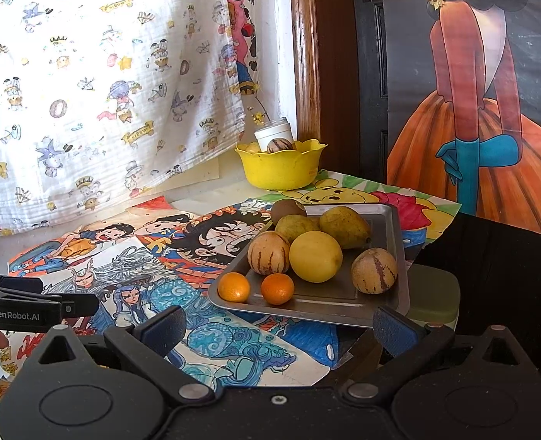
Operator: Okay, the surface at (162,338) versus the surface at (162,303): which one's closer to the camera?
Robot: the surface at (162,338)
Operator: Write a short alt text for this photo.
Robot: A robot gripper faces a metal tray of assorted fruit on a table covered with colorful cartoon prints.
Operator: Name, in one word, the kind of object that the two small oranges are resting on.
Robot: Tray
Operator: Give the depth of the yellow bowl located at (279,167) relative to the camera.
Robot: 23.8 inches
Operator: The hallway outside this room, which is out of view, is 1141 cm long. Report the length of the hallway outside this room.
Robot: The hallway is 1141 cm long.
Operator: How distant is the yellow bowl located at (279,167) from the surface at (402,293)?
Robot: 16.1 inches
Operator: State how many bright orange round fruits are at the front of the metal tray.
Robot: Two orange fruits
